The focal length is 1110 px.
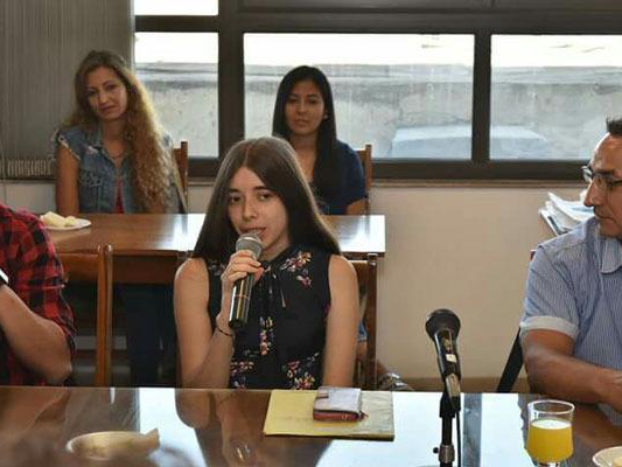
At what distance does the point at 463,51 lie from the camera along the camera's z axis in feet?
14.1

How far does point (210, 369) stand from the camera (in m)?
2.21

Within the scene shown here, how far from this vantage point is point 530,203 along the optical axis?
4.30 m

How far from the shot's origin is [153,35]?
4.31m

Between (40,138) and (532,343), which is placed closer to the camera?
(532,343)

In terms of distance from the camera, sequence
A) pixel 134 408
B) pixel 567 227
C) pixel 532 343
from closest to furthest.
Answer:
pixel 134 408
pixel 532 343
pixel 567 227

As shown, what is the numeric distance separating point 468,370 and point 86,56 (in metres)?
1.90

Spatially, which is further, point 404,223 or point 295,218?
point 404,223

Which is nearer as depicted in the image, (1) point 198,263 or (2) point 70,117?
(1) point 198,263

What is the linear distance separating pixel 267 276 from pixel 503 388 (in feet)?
1.99

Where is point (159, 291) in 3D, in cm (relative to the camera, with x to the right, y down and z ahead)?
(-51, 19, 373)

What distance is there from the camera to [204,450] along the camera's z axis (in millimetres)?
1723

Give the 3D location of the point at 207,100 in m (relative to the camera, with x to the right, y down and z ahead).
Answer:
(-0.41, -0.52, 4.35)

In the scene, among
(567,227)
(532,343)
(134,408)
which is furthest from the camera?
(567,227)

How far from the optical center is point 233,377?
2.32 meters

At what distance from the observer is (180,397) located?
1.98 metres

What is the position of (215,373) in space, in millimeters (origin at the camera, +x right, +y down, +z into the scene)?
(-190, 277, 2213)

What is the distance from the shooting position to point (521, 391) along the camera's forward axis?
4271 mm

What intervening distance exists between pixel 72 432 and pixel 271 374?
2.00 feet

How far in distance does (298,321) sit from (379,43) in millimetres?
2180

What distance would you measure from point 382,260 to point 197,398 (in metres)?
2.37

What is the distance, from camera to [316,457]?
1.70m

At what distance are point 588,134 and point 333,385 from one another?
2.46 meters
